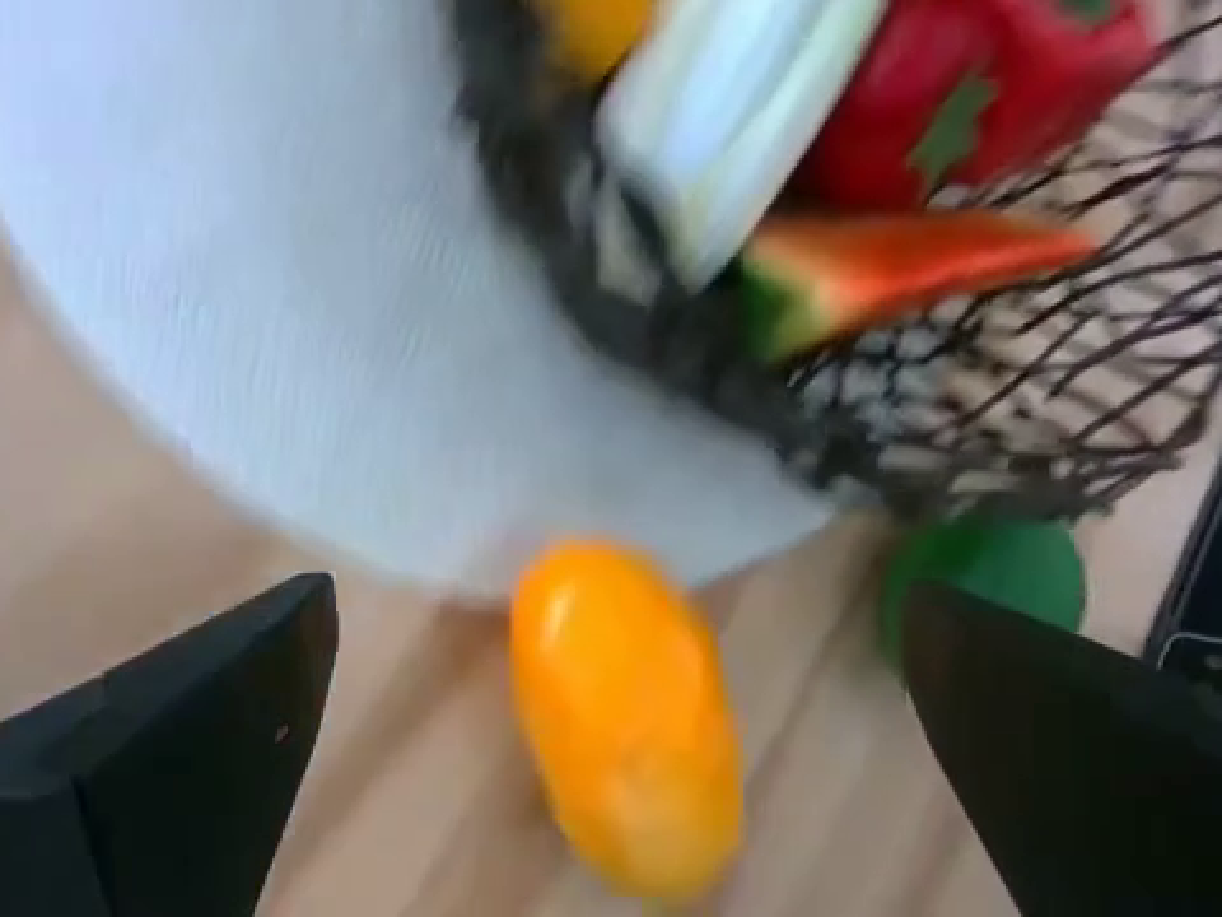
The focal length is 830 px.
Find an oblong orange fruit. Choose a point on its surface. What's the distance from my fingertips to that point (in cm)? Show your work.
Where the fingertips would meet: at (623, 611), depth ~ 11.0 cm
Oblong orange fruit: at (622, 719), depth ~ 20.3 cm
Ahead = object depth - fingertip depth = 20.3 - 11.0 = 9.3 cm
Right of the fingertips ~ 0.9 cm
Down from the fingertips ~ 4.3 cm
Distance = sqrt(ahead**2 + right**2 + down**2) = sqrt(9.3**2 + 0.9**2 + 4.3**2) = 10.3 cm
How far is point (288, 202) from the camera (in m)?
0.21
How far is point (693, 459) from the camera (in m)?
0.27
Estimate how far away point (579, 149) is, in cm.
21.8
